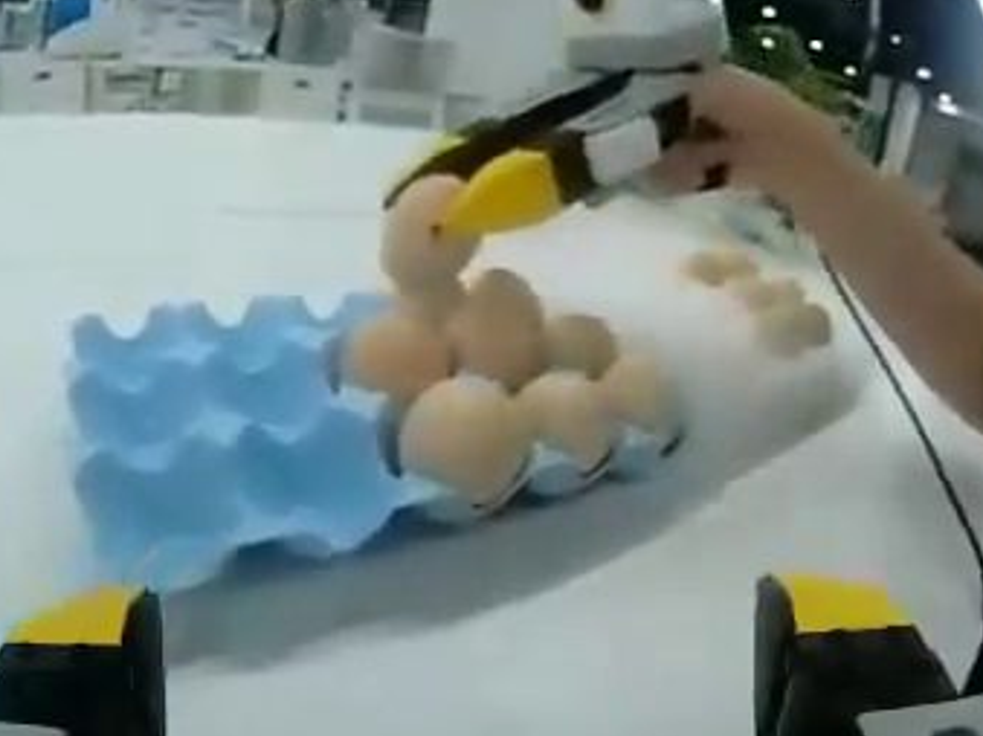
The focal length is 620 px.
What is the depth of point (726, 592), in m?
0.20
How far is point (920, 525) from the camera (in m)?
0.24
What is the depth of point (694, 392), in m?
0.28
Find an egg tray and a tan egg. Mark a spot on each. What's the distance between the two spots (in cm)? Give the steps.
Egg tray: pixel (227, 441), depth ≈ 17.3 cm
Tan egg: pixel (465, 438), depth ≈ 18.2 cm
Gap in the image plane ≈ 7.1 cm
Depth gap = 18.2 − 17.3 = 0.9 cm
Total distance = √(gap in the image plane² + depth gap²) = √(7.1² + 0.9²) = 7.2 cm
